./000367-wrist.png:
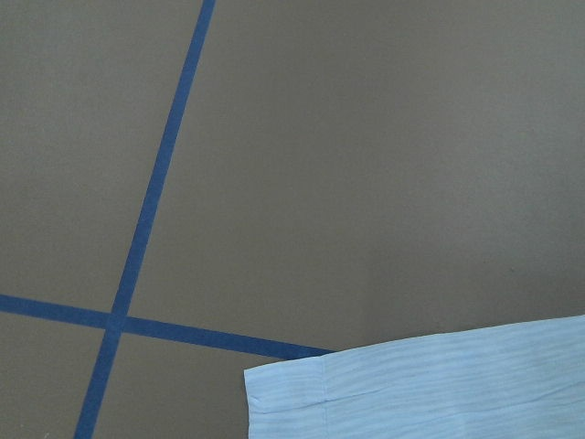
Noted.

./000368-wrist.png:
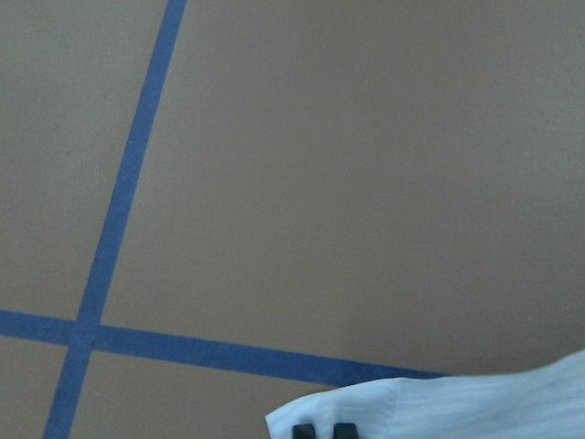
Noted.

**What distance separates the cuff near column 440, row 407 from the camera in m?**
0.151 m

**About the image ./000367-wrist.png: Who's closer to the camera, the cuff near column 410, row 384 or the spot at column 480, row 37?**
the cuff near column 410, row 384

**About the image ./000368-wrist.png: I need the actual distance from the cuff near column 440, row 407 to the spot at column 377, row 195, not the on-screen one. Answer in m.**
0.085 m

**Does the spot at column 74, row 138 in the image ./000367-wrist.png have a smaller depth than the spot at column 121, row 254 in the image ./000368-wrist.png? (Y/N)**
N

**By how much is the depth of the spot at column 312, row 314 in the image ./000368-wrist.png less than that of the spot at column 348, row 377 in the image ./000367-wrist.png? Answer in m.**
0.093 m

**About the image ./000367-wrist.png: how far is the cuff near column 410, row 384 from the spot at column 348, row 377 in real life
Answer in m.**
0.039 m

